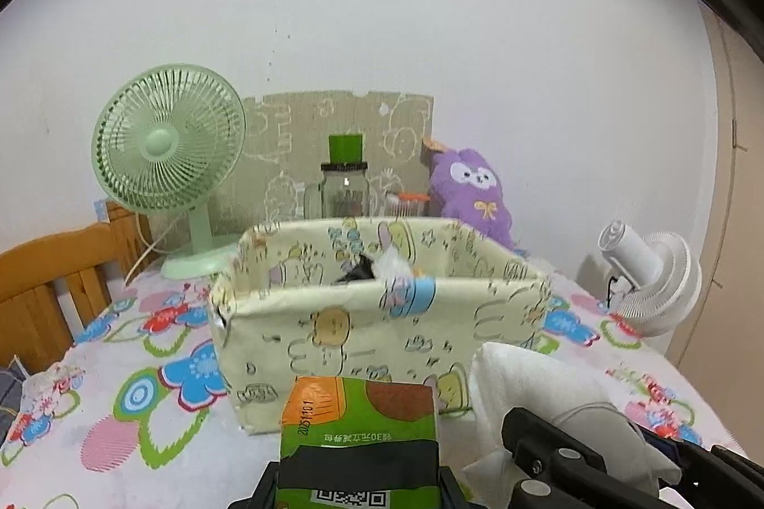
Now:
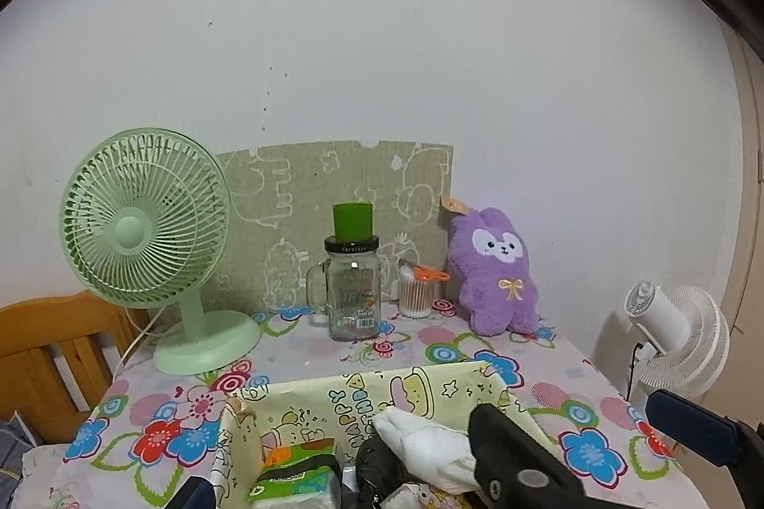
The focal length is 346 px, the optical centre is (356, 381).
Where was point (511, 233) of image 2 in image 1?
[486, 168]
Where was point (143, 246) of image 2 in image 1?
[170, 154]
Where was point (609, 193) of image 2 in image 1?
[580, 144]
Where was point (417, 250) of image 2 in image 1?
[402, 183]
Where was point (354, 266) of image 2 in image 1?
[346, 183]
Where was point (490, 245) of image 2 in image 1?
[466, 175]
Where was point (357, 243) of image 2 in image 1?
[349, 163]
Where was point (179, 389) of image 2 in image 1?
[187, 285]
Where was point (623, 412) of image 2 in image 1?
[594, 305]
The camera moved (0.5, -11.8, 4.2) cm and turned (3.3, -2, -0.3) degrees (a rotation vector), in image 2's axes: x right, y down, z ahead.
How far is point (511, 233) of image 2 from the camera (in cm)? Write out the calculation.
In image 1: (486, 168)
Lens distortion: too large to triangulate
Depth by eye ≈ 48.6 cm
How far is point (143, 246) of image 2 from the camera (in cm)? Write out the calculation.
In image 1: (170, 154)
Lens distortion: too large to triangulate
Depth by eye ≈ 28.5 cm
